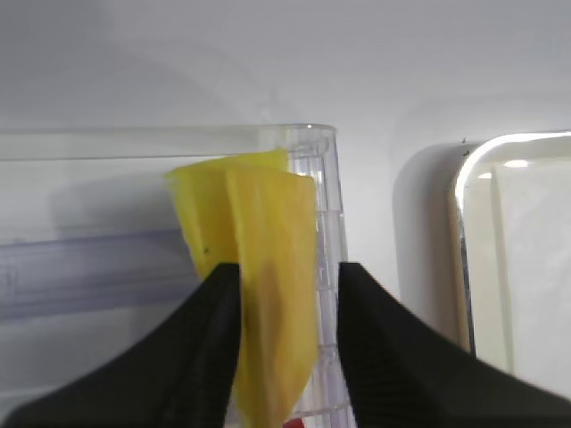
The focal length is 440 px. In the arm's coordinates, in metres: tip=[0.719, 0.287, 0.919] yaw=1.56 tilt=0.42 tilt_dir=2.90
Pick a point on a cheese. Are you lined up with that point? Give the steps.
Cheese: at (260, 268)
Going straight down, the gripper lands at: (285, 286)
Error right in the image ≈ -0.007 m
Error up in the image ≈ 0.006 m
Image right, in the arm's axes = (cos(yaw), sin(yaw)) = (cos(1.56), sin(1.56)) = (0.011, 1.000)
Image up, in the arm's axes = (-sin(yaw), cos(yaw)) = (-1.000, 0.011)
Move = error right × image right + error up × image up = -0.007 × (0.011, 1.000) + 0.006 × (-1.000, 0.011) = (-0.006, -0.007) m
Goal = tip + move = (0.719, 0.287) + (-0.006, -0.007) = (0.713, 0.280) m
Distance to move = √((-0.006)² + (-0.007)²) = 0.009 m
Lined up (within 0.02 m)? 0.009 < 0.02, so yes
